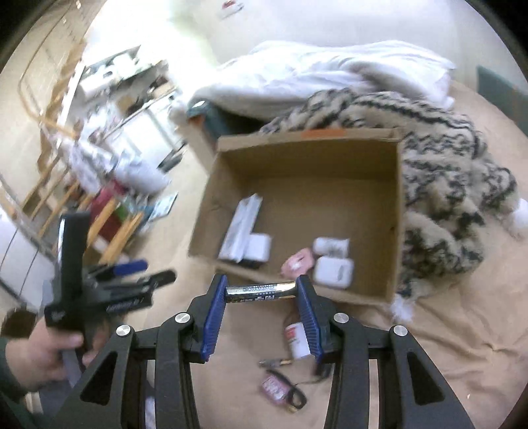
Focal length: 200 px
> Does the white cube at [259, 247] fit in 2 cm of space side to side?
no
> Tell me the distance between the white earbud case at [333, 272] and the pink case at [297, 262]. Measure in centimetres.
It comes to 5.7 cm.
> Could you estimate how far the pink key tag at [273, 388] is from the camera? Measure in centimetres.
Estimated at 19.8 cm.
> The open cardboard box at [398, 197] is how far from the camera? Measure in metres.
Looks like 0.185 m.
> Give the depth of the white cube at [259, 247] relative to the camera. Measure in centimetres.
About 32.6 cm.
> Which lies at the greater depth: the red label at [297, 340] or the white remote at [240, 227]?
My answer is the white remote.
